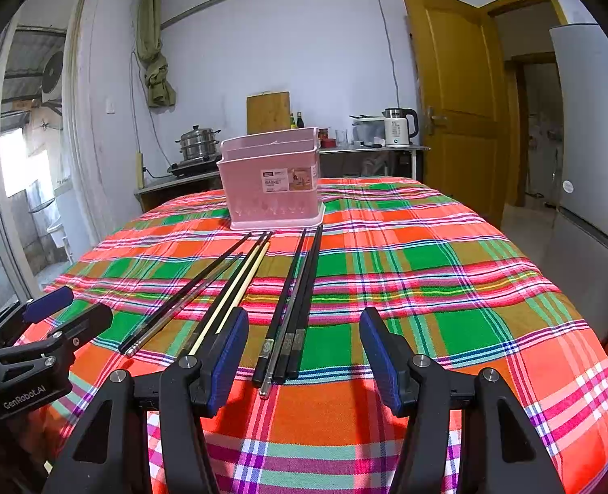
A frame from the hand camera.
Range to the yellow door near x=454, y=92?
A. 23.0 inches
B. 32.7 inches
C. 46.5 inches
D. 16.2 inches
C.
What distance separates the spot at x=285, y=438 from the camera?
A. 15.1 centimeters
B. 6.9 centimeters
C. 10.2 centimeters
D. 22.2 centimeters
C.
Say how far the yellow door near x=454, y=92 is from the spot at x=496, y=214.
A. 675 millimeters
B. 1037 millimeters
B.
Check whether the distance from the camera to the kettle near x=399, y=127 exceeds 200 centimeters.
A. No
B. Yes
A.
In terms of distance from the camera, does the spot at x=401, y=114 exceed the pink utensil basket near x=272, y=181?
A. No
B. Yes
B.
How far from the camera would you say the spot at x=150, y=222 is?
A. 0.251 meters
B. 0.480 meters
B.
